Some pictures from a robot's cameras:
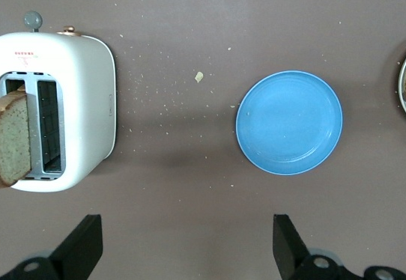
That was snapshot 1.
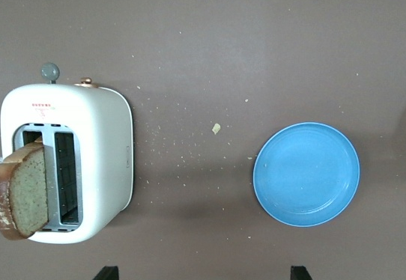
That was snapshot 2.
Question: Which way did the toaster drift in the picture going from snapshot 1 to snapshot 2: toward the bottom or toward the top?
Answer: toward the bottom

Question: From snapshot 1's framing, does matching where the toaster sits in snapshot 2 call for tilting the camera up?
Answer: yes

